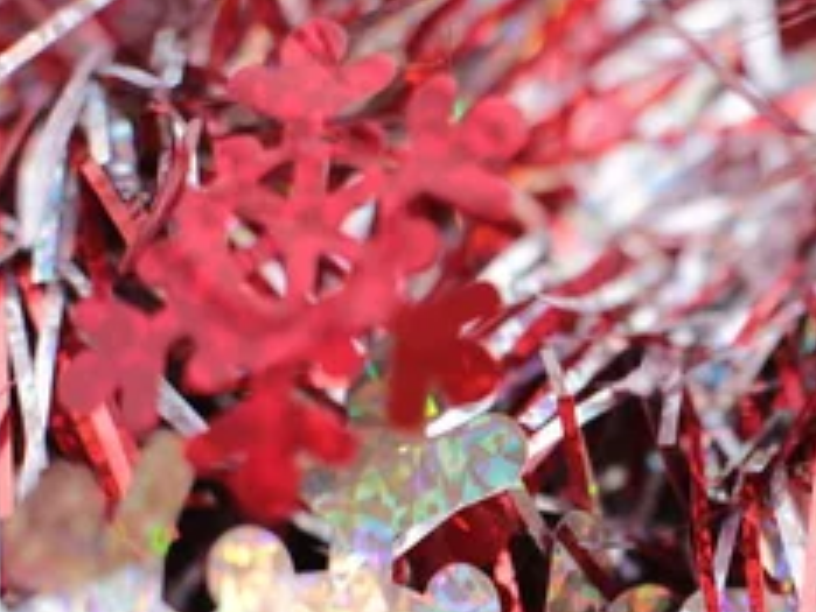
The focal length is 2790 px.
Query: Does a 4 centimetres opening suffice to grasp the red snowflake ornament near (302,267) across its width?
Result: yes
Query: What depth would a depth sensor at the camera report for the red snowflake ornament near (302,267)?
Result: Around 11.7 centimetres.
